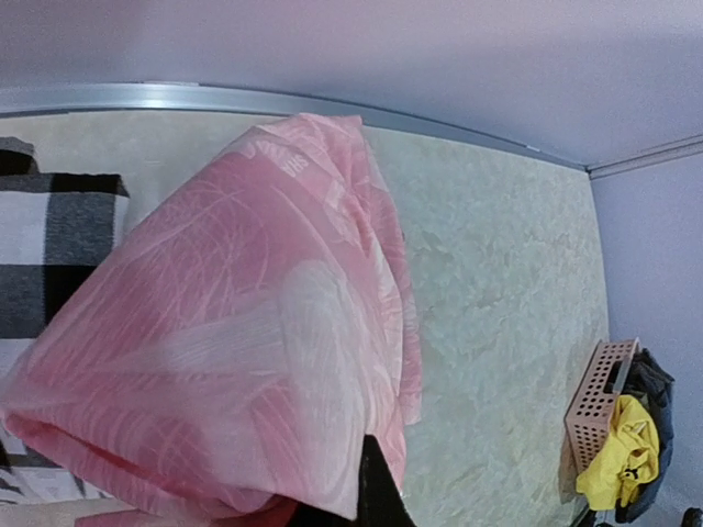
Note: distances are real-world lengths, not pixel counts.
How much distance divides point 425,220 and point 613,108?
11.94 inches

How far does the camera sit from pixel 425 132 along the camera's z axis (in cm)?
37.6

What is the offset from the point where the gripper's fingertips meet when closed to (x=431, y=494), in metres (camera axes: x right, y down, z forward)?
(0.085, 0.192, 0.235)

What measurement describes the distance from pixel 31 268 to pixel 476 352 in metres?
0.395

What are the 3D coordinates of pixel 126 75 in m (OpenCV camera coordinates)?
(-0.161, -0.133, 0.217)

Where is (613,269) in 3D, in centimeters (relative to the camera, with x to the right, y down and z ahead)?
(58.1, 2.5, 68.2)

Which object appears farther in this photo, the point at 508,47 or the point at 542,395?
the point at 542,395

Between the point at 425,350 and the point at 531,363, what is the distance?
0.679ft

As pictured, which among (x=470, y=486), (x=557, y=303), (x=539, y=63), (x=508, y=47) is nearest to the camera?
(x=508, y=47)

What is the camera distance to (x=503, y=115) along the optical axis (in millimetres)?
394

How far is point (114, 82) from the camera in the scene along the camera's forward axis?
21.8cm

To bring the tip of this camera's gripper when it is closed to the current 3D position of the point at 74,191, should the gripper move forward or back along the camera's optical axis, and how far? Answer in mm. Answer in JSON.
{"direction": "forward", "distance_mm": 66}

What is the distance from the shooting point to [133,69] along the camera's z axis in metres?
0.213

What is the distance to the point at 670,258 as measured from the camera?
22.41 inches

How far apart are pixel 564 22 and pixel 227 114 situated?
0.265m

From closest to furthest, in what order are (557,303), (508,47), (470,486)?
1. (508,47)
2. (470,486)
3. (557,303)

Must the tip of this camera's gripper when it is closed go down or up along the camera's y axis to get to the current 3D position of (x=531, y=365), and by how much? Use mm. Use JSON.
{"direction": "down", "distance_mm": 90}

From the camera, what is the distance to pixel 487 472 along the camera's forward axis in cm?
37.9

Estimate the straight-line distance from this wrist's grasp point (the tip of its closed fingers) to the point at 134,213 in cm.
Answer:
20.4

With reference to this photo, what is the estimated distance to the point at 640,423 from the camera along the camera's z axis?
391mm

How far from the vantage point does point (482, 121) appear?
40.6 centimetres

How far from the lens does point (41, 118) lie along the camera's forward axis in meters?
0.181

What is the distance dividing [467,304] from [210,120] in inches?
11.87

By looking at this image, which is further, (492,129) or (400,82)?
(492,129)

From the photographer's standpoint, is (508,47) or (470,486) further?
(470,486)

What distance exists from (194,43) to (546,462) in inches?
26.01

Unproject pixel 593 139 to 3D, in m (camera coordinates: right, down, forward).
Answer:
(0.394, -0.190, 0.493)
